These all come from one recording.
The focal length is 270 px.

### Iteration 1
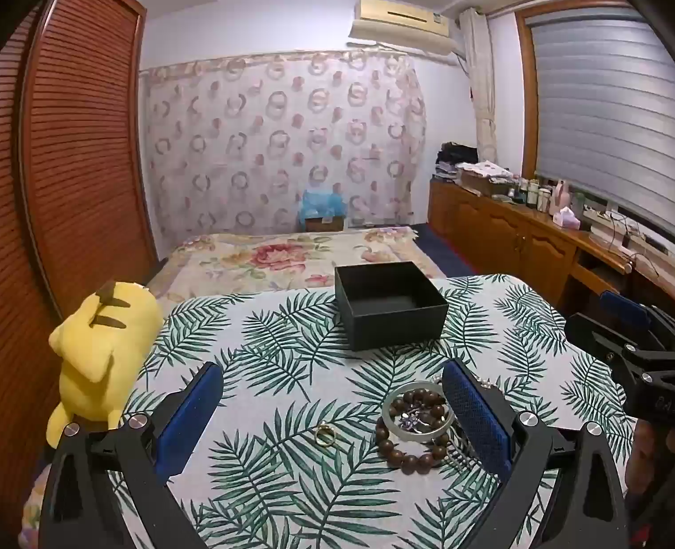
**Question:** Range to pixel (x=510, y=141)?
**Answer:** 1.67 m

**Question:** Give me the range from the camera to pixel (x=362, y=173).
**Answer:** 2.14 m

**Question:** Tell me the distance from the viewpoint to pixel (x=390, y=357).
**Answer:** 0.32 m

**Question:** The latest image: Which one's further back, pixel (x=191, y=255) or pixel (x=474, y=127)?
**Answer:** pixel (x=474, y=127)

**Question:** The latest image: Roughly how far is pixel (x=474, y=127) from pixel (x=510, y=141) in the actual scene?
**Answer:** 0.47 m


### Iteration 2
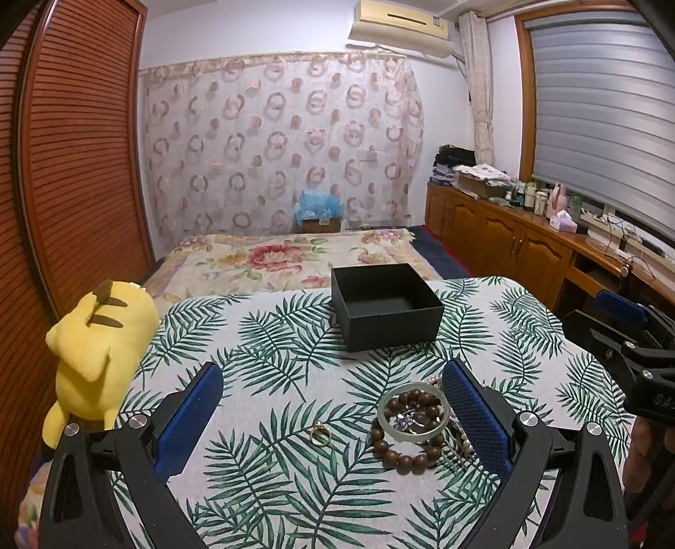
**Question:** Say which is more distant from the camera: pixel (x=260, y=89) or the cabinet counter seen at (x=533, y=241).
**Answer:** pixel (x=260, y=89)

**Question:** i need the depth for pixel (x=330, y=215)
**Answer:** 2.13 m

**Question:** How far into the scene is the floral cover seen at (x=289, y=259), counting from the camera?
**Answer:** 1.27 m


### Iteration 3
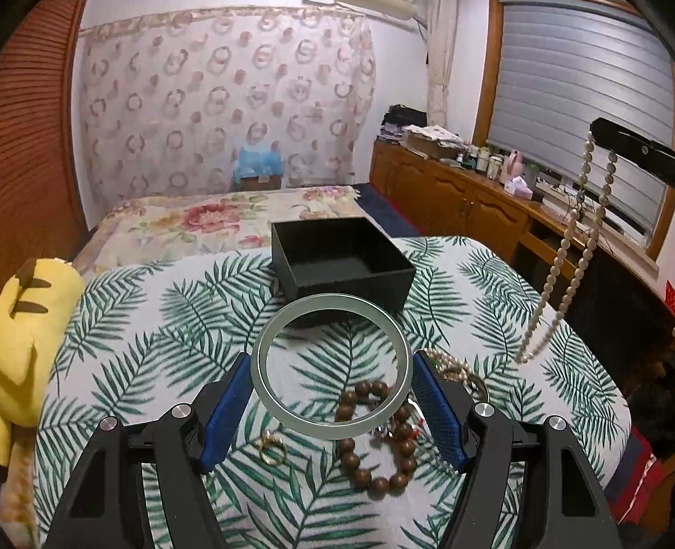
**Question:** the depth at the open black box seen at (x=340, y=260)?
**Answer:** 0.37 m

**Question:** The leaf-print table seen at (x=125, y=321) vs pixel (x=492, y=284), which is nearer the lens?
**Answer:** the leaf-print table seen at (x=125, y=321)

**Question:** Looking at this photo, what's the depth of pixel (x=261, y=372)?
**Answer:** 0.11 m


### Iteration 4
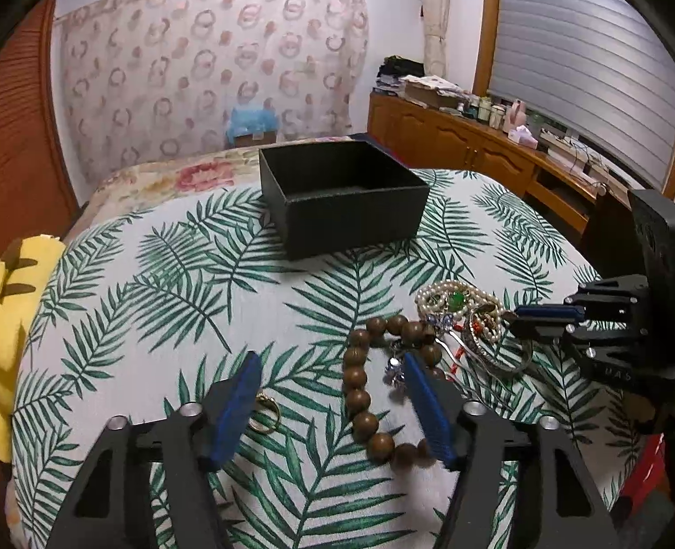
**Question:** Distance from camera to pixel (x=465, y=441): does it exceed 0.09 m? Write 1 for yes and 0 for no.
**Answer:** 0

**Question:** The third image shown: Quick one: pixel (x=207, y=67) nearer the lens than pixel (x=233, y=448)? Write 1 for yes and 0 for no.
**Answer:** 0


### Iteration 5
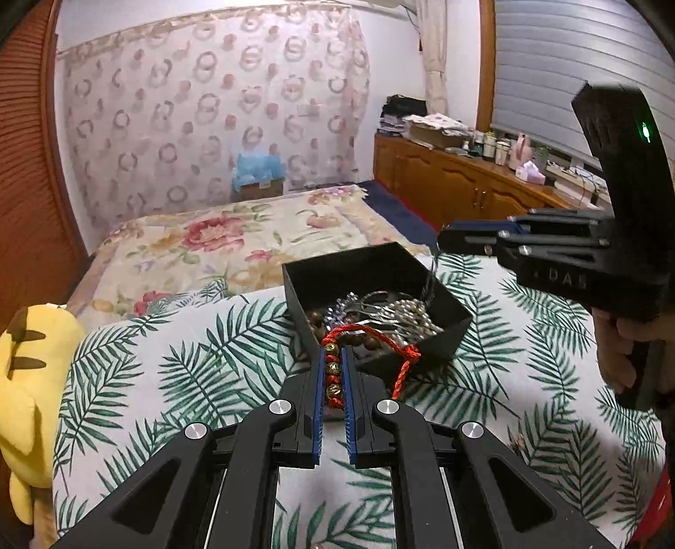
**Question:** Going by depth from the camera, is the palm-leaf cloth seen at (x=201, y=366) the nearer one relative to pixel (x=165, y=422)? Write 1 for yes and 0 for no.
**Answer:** 0

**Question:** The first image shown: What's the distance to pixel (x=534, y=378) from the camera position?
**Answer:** 0.27 m

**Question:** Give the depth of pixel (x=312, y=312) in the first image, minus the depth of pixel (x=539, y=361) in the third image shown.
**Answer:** 0.15 m


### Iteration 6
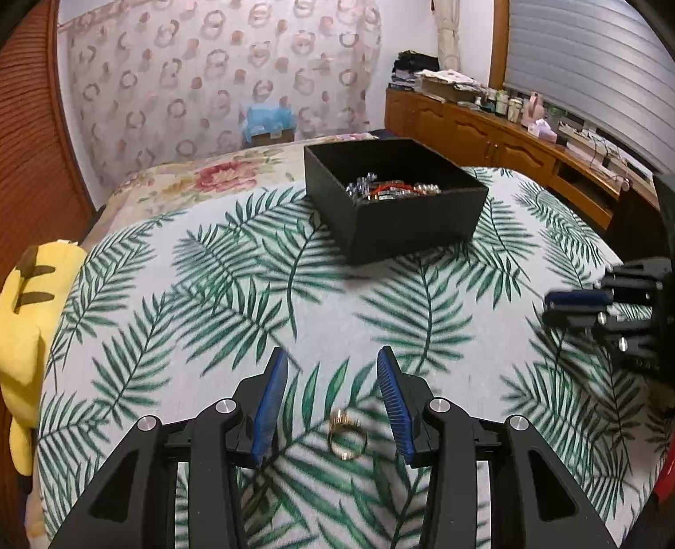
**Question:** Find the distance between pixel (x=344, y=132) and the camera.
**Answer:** 1.99 m

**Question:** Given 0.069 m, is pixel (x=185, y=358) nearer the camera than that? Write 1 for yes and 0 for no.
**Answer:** 0

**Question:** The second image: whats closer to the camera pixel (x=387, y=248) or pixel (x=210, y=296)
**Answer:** pixel (x=210, y=296)

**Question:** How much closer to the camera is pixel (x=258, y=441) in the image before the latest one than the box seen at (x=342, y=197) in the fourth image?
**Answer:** 0.13 m

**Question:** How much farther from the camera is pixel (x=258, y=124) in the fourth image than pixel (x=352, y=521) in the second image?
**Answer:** 1.55 m

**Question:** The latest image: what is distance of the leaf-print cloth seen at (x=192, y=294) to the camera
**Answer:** 0.19 m

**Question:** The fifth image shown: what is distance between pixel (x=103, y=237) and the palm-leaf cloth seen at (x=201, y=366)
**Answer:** 2.19 m

